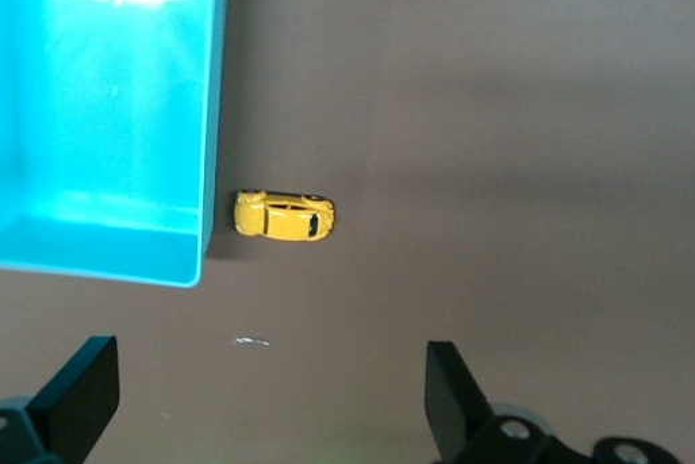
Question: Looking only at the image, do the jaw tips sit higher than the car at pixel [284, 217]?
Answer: no

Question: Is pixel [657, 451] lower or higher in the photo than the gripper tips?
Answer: lower

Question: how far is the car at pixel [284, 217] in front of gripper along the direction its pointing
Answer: 14.9 inches

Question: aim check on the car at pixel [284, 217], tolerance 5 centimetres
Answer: yes

